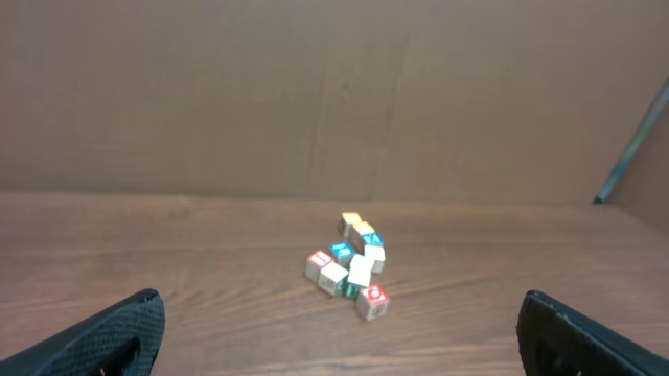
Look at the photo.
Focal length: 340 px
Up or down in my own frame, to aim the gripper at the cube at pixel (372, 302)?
You'd move down.
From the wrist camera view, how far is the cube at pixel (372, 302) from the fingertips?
It's 359mm.
